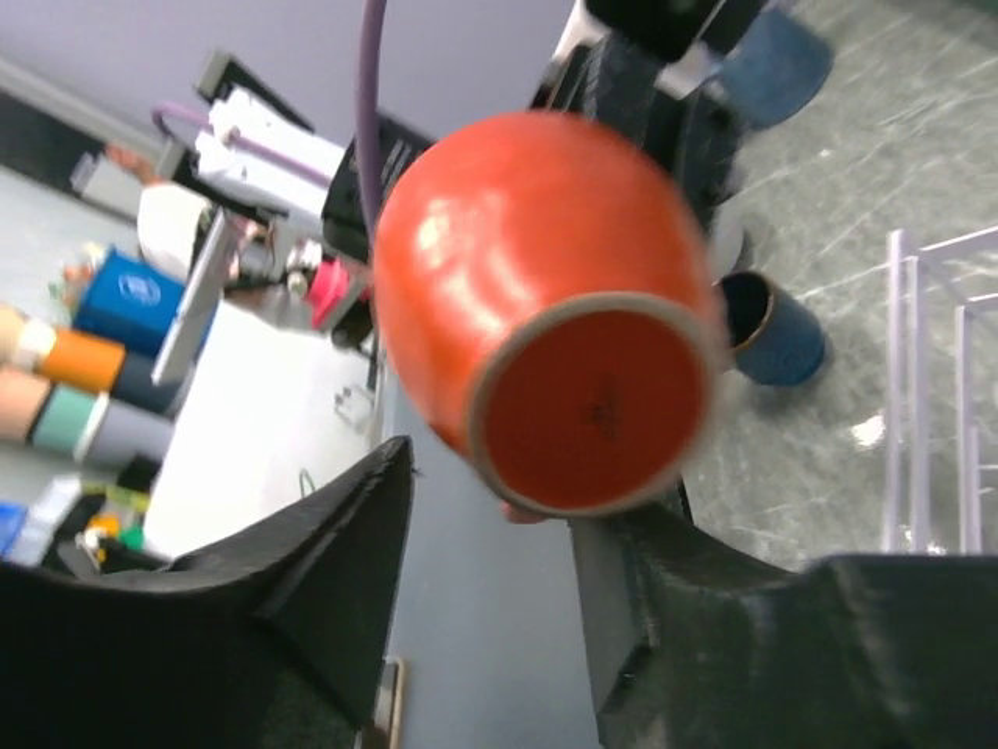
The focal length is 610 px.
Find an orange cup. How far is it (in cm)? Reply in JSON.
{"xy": [552, 320], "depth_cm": 7.9}
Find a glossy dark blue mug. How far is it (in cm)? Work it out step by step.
Position in the image: (777, 336)
Opposite edges: (730, 337), (815, 317)
Apparent size = √((815 - 730)² + (337 - 317)²) = 87 px
True size ≈ 5.9 cm
Distance = focal length × true size / apparent size = 610 × 5.9 / 87 = 41.4 cm
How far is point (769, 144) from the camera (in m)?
0.562
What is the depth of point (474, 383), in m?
0.081
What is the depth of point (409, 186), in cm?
10.7
